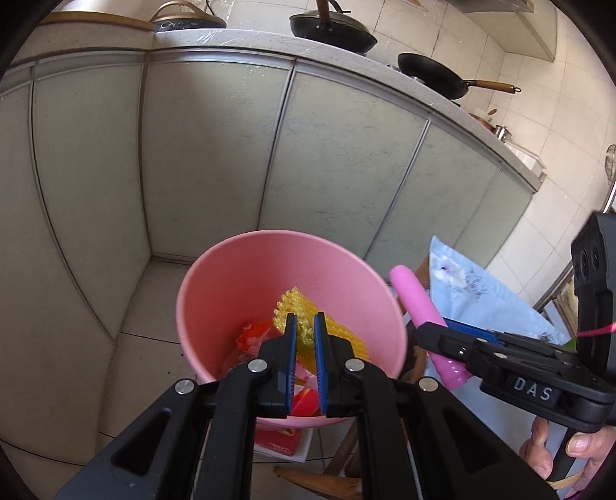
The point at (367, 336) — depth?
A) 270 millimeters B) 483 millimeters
A
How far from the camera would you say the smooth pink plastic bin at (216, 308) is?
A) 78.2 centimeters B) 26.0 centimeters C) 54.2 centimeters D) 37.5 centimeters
B
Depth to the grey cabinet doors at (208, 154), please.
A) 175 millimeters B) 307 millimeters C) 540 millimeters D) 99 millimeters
C
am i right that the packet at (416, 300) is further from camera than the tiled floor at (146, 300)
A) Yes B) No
B
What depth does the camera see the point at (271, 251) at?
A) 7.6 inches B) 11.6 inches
B
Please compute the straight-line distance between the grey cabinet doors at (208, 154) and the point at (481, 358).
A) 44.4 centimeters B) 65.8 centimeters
B
